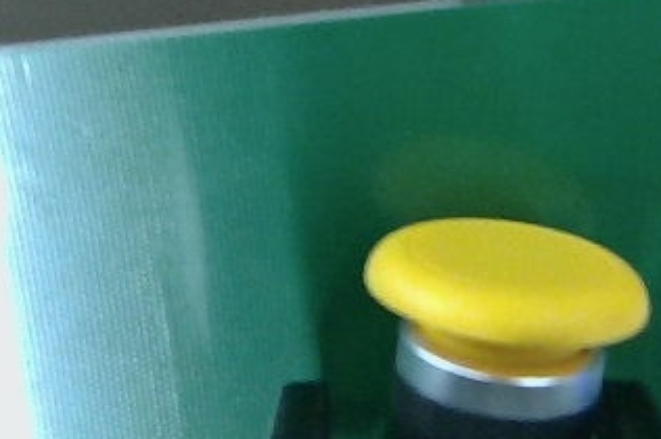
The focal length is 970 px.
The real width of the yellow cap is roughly 39 millimetres.
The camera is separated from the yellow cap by 131 millimetres.
